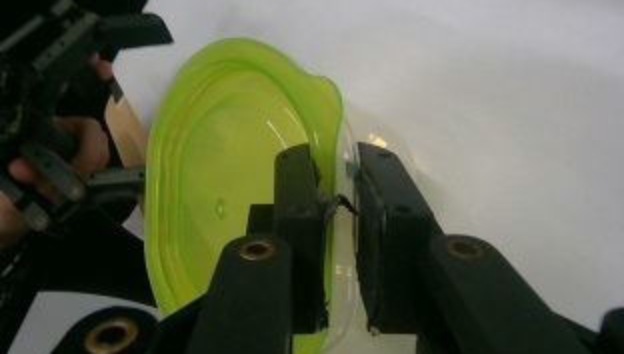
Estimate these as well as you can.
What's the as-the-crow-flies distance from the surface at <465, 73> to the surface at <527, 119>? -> 3 centimeters
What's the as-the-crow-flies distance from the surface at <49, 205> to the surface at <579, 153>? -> 25 centimeters
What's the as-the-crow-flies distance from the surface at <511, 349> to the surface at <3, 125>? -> 27 centimeters
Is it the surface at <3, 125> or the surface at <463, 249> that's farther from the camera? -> the surface at <3, 125>
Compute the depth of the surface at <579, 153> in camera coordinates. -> 14 centimeters
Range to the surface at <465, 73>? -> 17 centimeters
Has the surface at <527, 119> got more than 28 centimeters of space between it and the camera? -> no
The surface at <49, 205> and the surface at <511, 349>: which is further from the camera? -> the surface at <49, 205>
